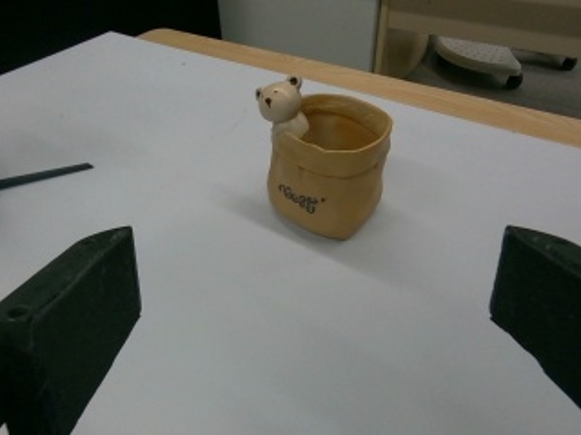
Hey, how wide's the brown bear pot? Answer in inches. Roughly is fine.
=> roughly 3 inches
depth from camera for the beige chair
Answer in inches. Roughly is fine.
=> The beige chair sits about 66 inches away.
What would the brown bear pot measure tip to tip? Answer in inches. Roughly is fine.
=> Around 4 inches, longest side.
